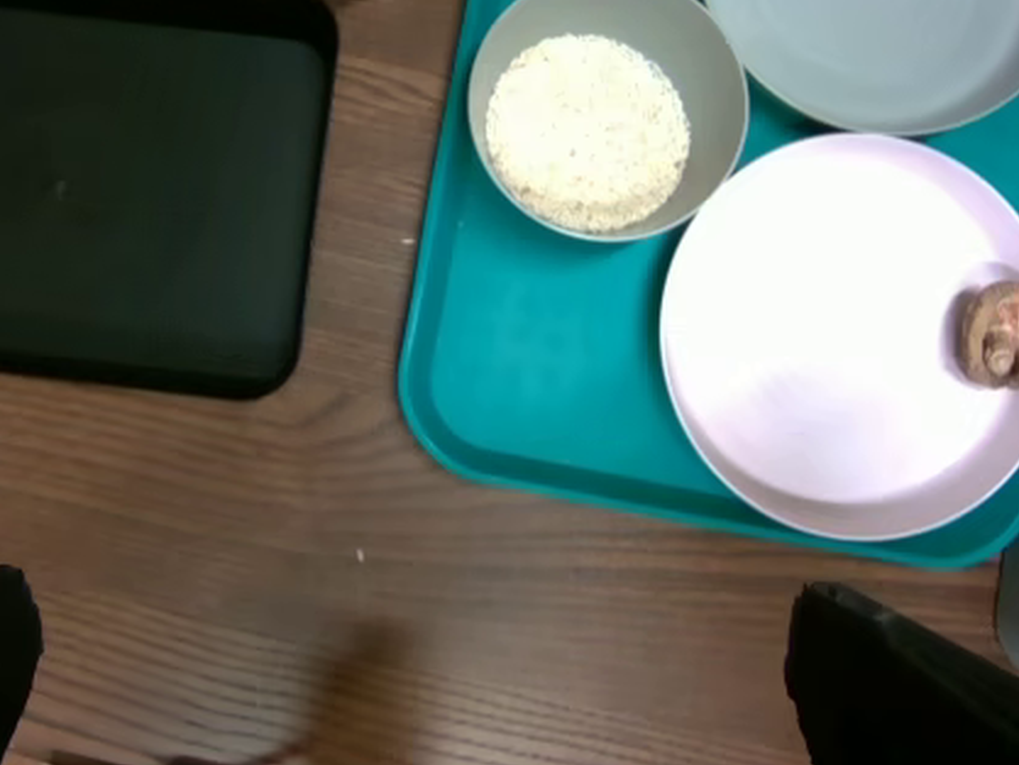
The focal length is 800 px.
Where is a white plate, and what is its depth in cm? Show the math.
Location: (844, 238)
Edge pixels: (860, 135), (860, 538)
Span in the image = 538 - 135 = 403 px
Actual span ≈ 18.6 cm
Distance from the camera = focal length * actual span / span in the image = 800 * 18.6 / 403 = 36.9 cm
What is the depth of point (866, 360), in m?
0.378
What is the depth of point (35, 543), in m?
0.377
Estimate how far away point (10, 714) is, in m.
0.091
